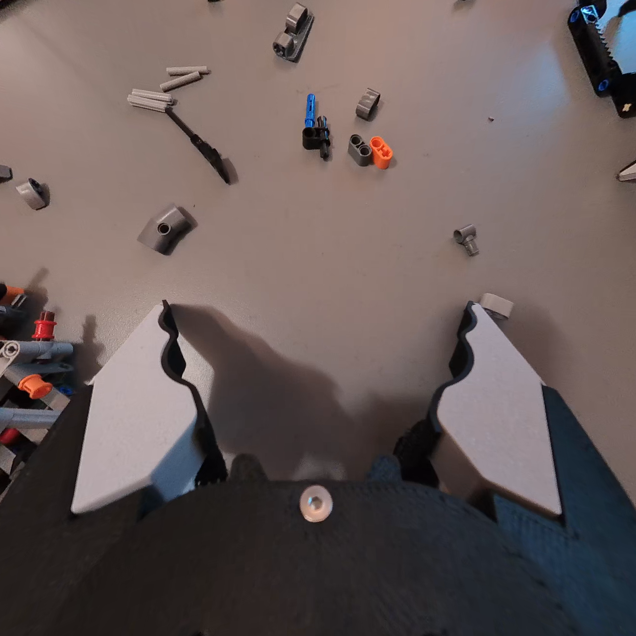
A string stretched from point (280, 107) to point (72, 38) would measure 5.4 in.
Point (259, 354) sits 5.4 in from the camera.
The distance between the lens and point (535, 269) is 5.6 in.
